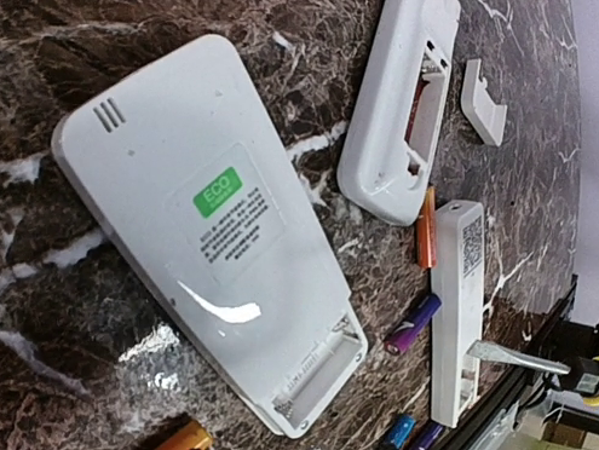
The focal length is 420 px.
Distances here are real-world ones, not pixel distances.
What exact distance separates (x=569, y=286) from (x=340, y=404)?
0.604 meters

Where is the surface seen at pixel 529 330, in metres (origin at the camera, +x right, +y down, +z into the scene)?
(0.271, 0.120, 0.425)

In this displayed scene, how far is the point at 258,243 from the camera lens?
117 mm

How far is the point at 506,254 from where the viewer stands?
0.320 meters

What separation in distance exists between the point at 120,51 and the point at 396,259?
0.153 m

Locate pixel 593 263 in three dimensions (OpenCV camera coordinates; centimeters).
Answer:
(54.4, 6.3, 63.4)

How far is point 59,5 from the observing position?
85 mm

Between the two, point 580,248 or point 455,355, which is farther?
point 580,248

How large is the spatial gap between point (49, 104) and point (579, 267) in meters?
0.824

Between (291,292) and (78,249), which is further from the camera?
(291,292)

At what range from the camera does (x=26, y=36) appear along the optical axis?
81 millimetres

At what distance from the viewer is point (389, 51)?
157mm

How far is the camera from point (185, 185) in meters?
0.099

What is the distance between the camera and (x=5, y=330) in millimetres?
85

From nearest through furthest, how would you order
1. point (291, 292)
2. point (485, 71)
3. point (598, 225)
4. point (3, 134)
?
point (3, 134) < point (291, 292) < point (485, 71) < point (598, 225)

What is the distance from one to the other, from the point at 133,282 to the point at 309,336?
6.1cm

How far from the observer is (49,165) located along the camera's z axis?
0.091m

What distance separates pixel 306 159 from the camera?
0.151 metres

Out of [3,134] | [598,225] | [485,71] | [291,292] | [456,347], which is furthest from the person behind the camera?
[598,225]

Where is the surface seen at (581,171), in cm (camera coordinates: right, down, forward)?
(49.8, -10.0, 61.5)

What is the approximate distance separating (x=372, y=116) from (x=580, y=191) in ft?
2.194

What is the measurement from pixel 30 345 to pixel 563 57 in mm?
625

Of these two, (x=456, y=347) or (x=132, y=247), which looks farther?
(x=456, y=347)
